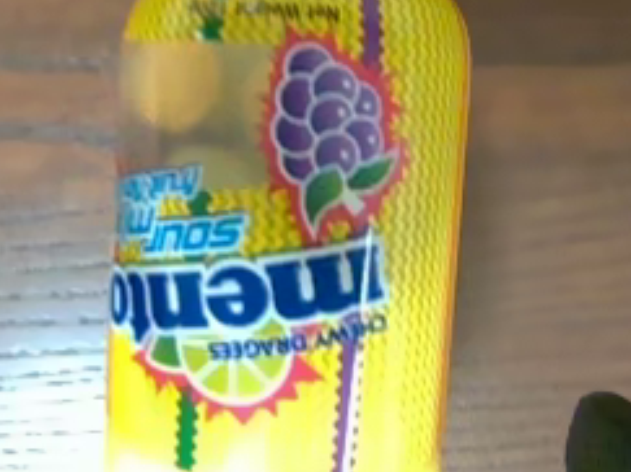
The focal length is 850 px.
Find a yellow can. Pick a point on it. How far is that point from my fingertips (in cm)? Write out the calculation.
Where the fingertips would meet: pixel (219, 463), depth ≈ 9.5 cm
Yellow can: pixel (294, 76), depth ≈ 11.6 cm
Forward = object depth - fingertip depth = 11.6 - 9.5 = 2.1 cm
Right of the fingertips ≈ 1.0 cm
Down from the fingertips ≈ -4.6 cm
Distance = √(forward² + right² + down²) = √(2.1² + 1.0² + (-4.6)²) = 5.2 cm
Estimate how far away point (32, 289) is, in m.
0.182
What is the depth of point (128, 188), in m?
0.129
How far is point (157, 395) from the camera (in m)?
0.124
